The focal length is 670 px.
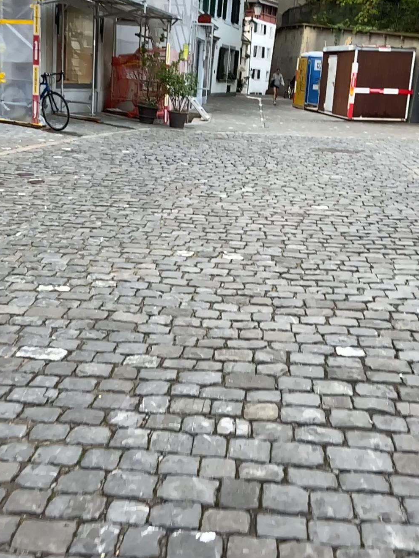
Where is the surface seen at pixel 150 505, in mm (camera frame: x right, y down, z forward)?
(-178, 681, 2045)

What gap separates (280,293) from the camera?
3917 mm

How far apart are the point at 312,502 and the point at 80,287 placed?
220cm

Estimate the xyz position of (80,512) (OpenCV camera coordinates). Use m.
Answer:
(-0.38, 0.69, 2.00)

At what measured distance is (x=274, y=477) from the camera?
7.22ft

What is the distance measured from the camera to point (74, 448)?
2.32m

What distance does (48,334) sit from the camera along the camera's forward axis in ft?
10.6

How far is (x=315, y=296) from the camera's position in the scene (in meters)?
3.88

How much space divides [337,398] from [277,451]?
49 cm

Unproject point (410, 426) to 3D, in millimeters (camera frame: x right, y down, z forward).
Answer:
(744, 546, 2532)

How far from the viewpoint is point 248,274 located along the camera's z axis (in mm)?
4236

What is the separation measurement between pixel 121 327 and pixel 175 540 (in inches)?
61.7

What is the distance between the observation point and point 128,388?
9.03ft

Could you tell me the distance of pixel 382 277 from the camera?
4225mm

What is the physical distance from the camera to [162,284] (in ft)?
13.2

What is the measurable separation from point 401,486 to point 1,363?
1718mm
